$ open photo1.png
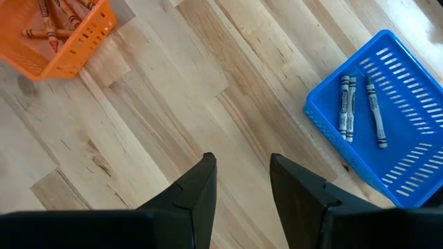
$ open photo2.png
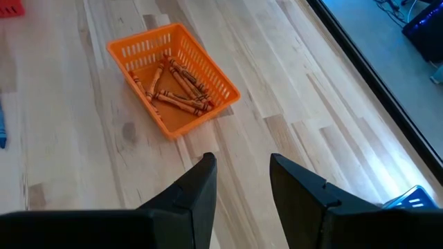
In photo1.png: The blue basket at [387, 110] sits 253mm from the gripper's fingertips.
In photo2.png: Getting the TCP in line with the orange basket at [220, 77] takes 18mm left and 7mm up.
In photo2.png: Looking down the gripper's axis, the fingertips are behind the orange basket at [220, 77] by 217mm.
